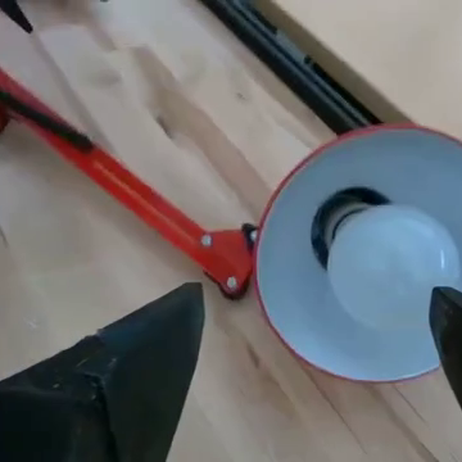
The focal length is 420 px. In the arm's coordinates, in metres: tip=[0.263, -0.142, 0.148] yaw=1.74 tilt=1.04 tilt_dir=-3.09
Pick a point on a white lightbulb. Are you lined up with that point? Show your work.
White lightbulb: pixel (393, 267)
Where the gripper would land if lowered vertically: (246, 439)
Gap right in the picture ≈ 0.049 m
Gap up in the picture ≈ 0.051 m
Picture right, in the arm's axes = (cos(yaw), sin(yaw)) = (cos(1.74), sin(1.74)) = (-0.168, 0.986)
Picture up, in the arm's axes = (-sin(yaw), cos(yaw)) = (-0.986, -0.168)
Move = gap right × picture right + gap up × picture up = 0.049 × (-0.168, 0.986) + 0.051 × (-0.986, -0.168) = (-0.059, 0.040) m
Goal = tip + move = (0.263, -0.142) + (-0.059, 0.040) = (0.204, -0.102) m
Distance to move = √((-0.059)² + 0.040²) = 0.071 m
Lined up (within 0.02 m)? 0.071 ≥ 0.02, so no
